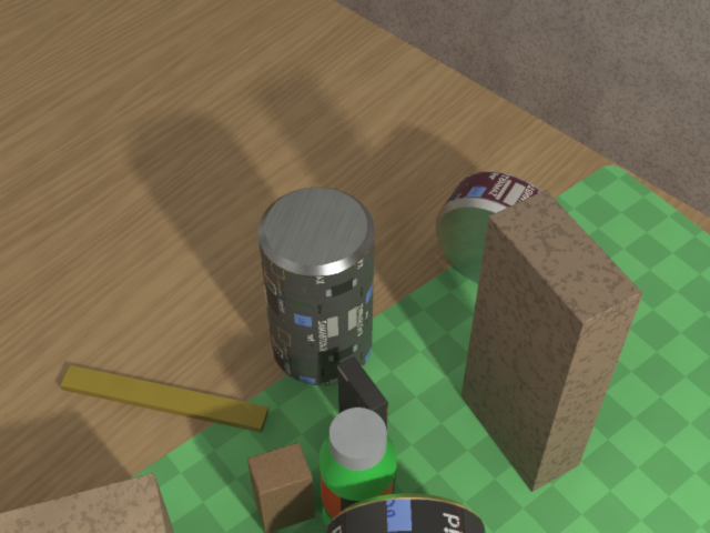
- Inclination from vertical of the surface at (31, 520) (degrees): 90
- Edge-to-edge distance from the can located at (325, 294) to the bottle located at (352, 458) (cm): 6.2
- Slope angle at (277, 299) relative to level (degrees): 90
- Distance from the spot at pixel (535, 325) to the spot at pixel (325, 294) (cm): 12.3
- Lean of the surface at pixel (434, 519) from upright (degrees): 72
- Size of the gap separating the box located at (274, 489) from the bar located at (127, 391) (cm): 4.1
